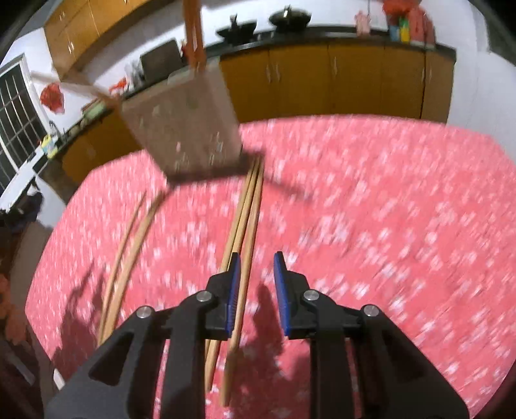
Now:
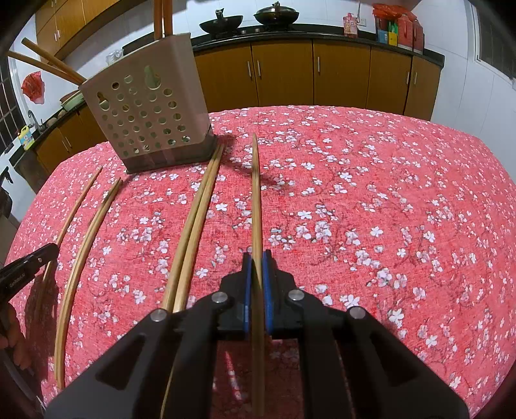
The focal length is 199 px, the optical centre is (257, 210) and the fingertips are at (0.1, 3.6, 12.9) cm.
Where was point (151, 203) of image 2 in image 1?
[196, 211]
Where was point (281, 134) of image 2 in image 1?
[306, 146]
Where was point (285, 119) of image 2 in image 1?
[309, 131]
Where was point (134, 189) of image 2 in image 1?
[177, 198]
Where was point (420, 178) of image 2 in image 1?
[428, 183]
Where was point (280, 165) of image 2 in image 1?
[306, 176]
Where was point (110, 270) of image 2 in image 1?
[162, 269]
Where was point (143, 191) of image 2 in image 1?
[187, 201]
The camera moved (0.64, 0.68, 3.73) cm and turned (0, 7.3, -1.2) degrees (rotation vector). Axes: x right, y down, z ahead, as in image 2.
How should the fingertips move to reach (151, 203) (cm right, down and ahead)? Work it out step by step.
Match in image 1: (196, 211)
Lens distortion: too large to triangulate
Estimated depth ≈ 18.3 cm
Right of the camera ≈ -10.8 cm
Down from the camera ≈ -0.7 cm
From the fingertips = (right, down, depth) − fingertips = (-10.8, -0.7, 18.3) − (0.1, 3.6, 12.9) = (-10.9, -4.3, 5.4) cm
Would closing now pinch that exact spot? no
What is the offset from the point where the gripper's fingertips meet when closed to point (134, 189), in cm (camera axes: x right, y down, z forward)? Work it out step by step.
Match in image 1: (177, 198)
Lens distortion: too large to triangulate
Estimated depth ≈ 20.6 cm
Right of the camera ≈ -14.8 cm
Down from the camera ≈ -2.6 cm
From the fingertips = (right, down, depth) − fingertips = (-14.8, -2.6, 20.6) − (0.1, 3.6, 12.9) = (-14.9, -6.2, 7.7) cm
Would closing now pinch that exact spot? no
